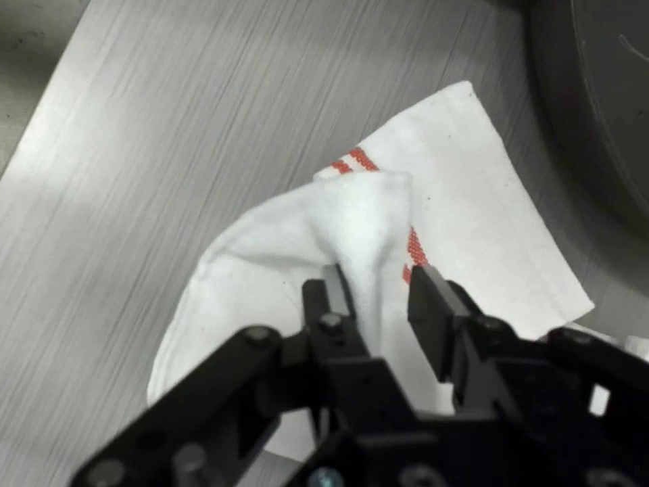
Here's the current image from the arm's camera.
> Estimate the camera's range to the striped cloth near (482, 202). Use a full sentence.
From the look of it, the striped cloth near (482, 202) is 24.9 centimetres from the camera.
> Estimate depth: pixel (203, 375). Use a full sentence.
The camera is separated from pixel (203, 375) by 10.5 centimetres.
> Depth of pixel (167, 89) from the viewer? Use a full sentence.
The distance from the camera to pixel (167, 89) is 21.6 centimetres.
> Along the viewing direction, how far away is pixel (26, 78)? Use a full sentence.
From the look of it, pixel (26, 78) is 92.1 centimetres from the camera.
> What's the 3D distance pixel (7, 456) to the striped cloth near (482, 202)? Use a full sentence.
As the crow flies, pixel (7, 456) to the striped cloth near (482, 202) is 23.9 centimetres.
